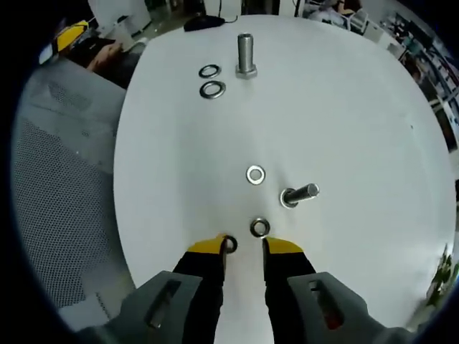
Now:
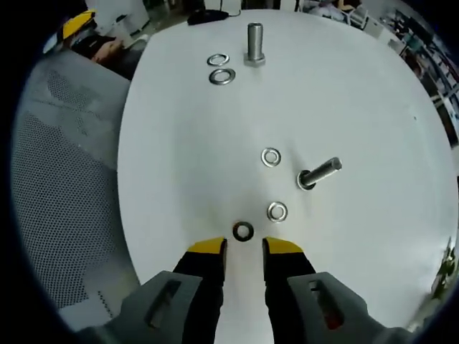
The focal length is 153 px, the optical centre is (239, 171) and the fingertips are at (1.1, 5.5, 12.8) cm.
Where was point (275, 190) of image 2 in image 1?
[259, 207]
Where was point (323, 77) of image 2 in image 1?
[316, 88]
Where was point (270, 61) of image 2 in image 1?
[262, 72]
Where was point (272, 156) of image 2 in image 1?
[257, 174]
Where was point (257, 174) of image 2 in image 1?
[242, 191]
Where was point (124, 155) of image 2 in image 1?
[120, 163]
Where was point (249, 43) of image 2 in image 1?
[239, 54]
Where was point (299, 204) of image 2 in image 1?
[283, 219]
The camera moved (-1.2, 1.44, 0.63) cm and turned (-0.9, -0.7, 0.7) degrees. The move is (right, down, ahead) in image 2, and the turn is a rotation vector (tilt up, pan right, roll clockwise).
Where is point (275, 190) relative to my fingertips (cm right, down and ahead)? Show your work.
Match in image 1: (259, 207)
Lens distortion: small
Corrected for the turn = (259, 207) rotated by (0.9, 0.7, -0.7) degrees = (261, 204)
Parallax in x = 261 − 275 = -14 px
Pixels from centre = 261 − 239 = 22 px
Depth = (focal length × move right − pixels from centre × move ahead) / parallax = (153 × (-1.2) − 22 × 0.63) / (-14) = (-183.6 − 13.86) / (-14) = -197.46 / (-14) = 14.1 cm
Right of the camera = (x − centre x) × depth / focal length = (275 − 239) × 14.1 / 153 = 3.3 cm
Down from the camera = (y − centre y) × depth / focal length = (190 − 171) × 14.1 / 153 = 1.8 cm
From the fingertips = (right, down, depth) − fingertips = (3.3, 1.8, 14.1) − (1.1, 5.5, 12.8) = (2.2, -3.7, 1.3) cm
Between the fingers? no
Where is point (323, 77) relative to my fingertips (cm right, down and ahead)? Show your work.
Match in image 1: (316, 88)
Lens distortion: too large to triangulate
Depth ≈ 17.3 cm
Right of the camera ≈ 12.9 cm
Down from the camera ≈ -14.5 cm
From the fingertips = (right, down, depth) − fingertips = (12.9, -14.5, 17.3) − (1.1, 5.5, 12.8) = (11.8, -20.0, 4.5) cm
Between the fingers? no
